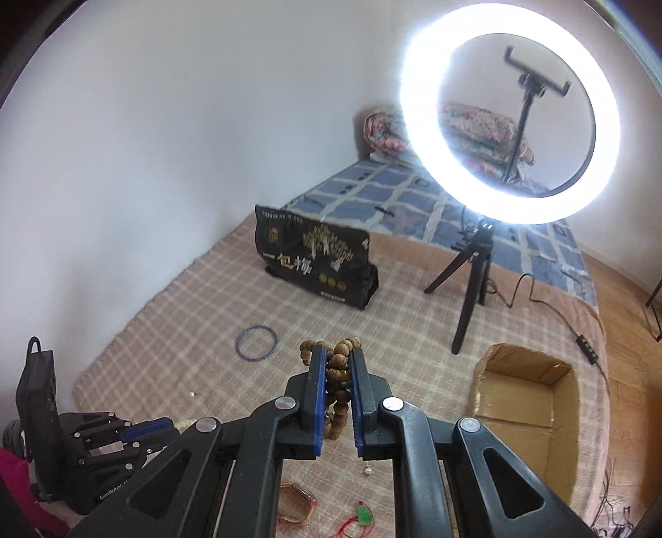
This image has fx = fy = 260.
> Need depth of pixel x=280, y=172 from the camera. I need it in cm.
72.4 cm
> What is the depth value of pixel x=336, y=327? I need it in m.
0.412 m
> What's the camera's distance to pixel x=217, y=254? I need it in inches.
22.6 in
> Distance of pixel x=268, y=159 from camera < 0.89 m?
Yes
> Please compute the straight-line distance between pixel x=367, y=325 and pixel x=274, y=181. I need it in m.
0.547 m
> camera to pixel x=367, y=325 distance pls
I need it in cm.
41.2 cm
